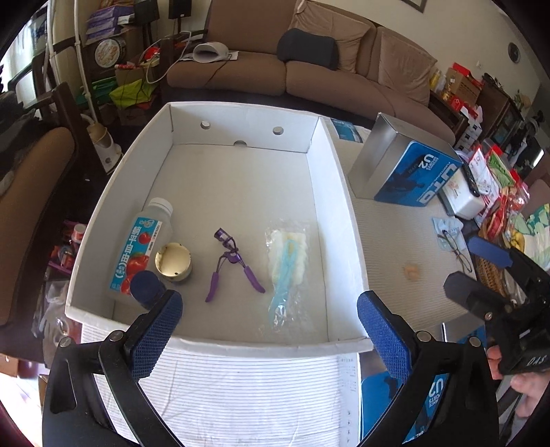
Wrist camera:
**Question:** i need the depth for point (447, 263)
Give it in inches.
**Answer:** 14.3 in

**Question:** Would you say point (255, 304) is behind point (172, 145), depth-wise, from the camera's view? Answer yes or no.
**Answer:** no

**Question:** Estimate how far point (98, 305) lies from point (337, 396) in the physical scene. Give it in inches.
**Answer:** 12.9 in

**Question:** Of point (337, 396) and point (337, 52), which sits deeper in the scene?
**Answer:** point (337, 52)

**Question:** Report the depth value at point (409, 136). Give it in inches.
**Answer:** 11.0 in

